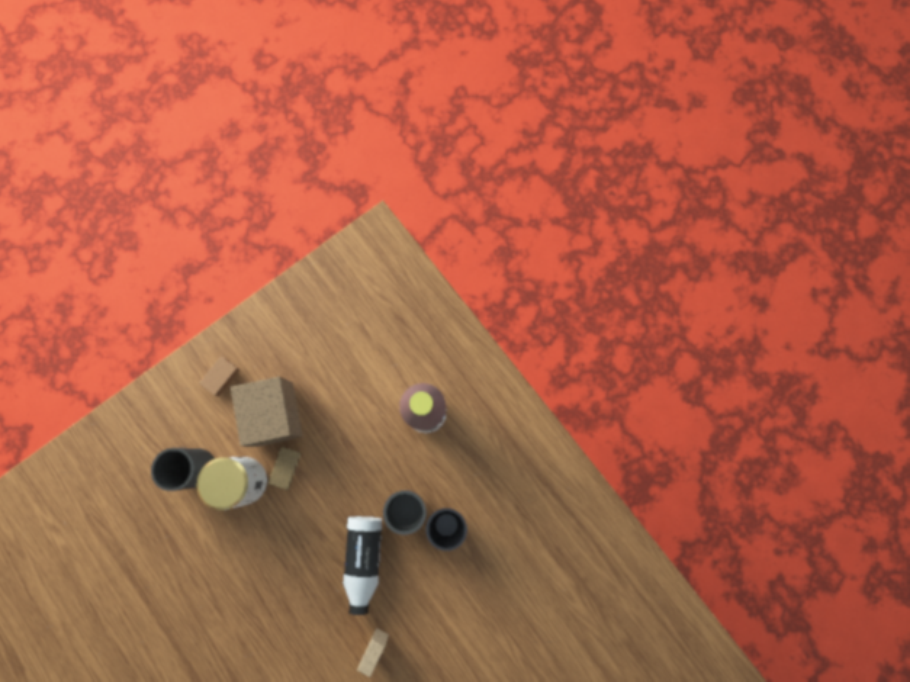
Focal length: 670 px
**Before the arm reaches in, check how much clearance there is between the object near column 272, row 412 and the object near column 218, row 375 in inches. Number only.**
1.3

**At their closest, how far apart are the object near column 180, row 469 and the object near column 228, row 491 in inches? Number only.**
0.4

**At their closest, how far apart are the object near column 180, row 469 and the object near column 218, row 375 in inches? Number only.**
3.4

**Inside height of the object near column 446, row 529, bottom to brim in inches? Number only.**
2.5

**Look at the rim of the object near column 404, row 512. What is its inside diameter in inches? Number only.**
2.2

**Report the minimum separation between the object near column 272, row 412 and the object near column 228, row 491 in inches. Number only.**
0.7

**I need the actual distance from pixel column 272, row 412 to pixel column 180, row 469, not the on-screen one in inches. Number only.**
8.0

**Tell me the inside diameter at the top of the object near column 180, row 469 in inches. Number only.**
2.2

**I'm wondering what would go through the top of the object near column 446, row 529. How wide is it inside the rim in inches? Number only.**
2.1

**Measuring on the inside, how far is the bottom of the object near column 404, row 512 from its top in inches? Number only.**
2.2

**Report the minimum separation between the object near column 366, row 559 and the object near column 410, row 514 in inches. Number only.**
0.4

